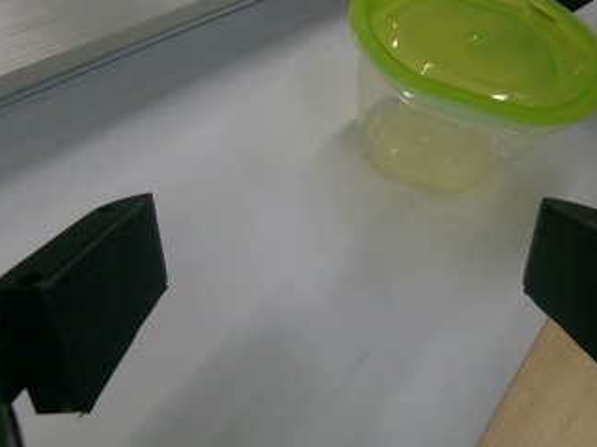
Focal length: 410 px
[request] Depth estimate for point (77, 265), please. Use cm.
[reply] 7.2 centimetres
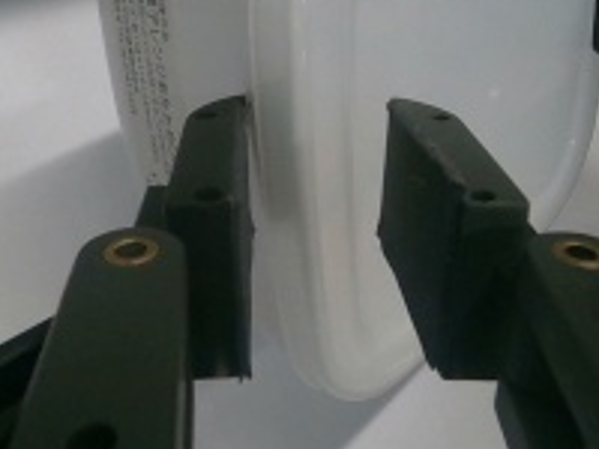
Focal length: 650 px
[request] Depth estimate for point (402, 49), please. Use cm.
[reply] 13.6 centimetres
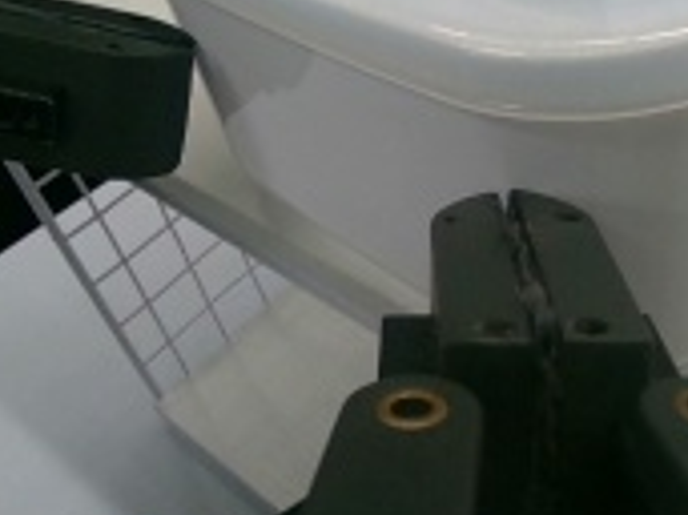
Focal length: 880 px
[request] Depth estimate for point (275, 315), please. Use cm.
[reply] 42.7 centimetres
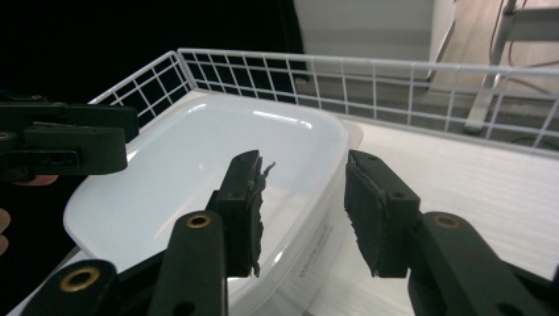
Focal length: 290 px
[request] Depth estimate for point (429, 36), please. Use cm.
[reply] 151.2 centimetres
